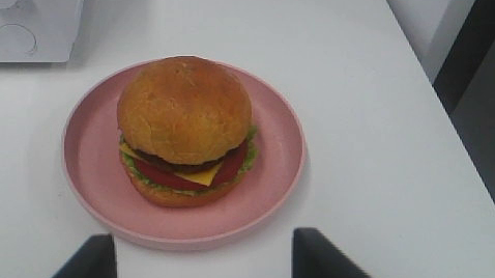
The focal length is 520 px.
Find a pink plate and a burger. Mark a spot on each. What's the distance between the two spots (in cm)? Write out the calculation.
Pink plate: pixel (98, 178), depth ~ 42.9 cm
Burger: pixel (183, 113), depth ~ 36.5 cm
Difference in the image plane ~ 8.9 cm
Depth difference = 42.9 - 36.5 = 6.4 cm
Distance = sqrt(difference in the image plane**2 + depth difference**2) = sqrt(8.9**2 + 6.4**2) = 11.0 cm
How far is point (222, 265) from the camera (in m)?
0.390
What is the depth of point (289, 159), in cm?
44.1
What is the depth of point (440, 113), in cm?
51.2
